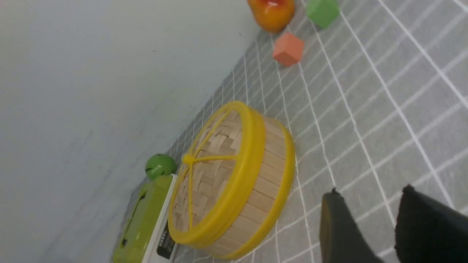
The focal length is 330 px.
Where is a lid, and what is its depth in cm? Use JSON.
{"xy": [221, 160], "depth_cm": 46.3}
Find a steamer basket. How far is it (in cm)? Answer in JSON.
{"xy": [236, 174], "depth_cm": 39.6}
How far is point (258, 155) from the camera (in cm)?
40.9
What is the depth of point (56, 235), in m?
1.211
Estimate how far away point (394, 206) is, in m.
0.303
